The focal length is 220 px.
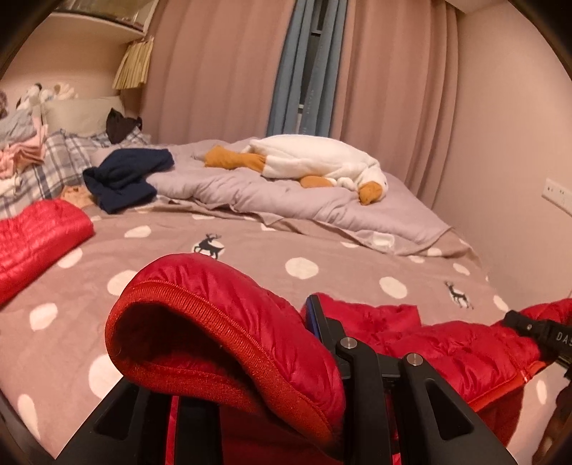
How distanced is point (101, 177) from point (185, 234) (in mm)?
428

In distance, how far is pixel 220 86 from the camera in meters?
1.117

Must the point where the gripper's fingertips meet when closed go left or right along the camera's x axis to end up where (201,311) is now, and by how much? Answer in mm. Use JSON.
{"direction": "left", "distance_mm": 21}

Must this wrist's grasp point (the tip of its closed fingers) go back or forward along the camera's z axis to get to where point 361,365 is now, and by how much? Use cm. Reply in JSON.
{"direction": "back", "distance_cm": 6.2}

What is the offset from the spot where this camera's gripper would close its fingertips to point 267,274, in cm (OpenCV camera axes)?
(-3.2, 1.7, 27.2)

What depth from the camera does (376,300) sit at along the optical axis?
37.8 centimetres

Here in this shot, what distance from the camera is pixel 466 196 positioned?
1.003 m

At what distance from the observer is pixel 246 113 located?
1206 mm

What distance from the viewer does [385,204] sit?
0.778m

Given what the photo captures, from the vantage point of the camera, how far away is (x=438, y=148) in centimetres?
115.1

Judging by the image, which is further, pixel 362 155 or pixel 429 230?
pixel 362 155

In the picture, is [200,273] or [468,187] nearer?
[200,273]

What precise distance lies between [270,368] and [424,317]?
1.356 ft

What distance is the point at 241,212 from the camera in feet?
1.889

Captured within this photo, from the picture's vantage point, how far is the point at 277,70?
1052 mm

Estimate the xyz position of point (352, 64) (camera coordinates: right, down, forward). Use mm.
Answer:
(411, -1119, 977)

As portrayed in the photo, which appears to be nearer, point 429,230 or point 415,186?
point 429,230

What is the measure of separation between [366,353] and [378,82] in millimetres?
1516

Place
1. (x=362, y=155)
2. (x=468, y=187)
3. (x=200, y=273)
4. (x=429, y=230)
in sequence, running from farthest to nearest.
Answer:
(x=468, y=187) > (x=362, y=155) > (x=429, y=230) > (x=200, y=273)

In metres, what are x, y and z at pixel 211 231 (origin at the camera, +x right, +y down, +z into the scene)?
(-0.175, -0.035, 0.499)

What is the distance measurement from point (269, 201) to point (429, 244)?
0.495m

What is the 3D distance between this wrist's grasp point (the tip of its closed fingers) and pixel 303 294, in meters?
0.247

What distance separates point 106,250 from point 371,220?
0.682m

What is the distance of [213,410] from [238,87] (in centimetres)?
152.9

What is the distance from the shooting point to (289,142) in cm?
74.1

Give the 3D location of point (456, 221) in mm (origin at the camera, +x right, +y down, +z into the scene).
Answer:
(1087, -158, 1093)

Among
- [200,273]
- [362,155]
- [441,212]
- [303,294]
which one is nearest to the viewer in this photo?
[200,273]
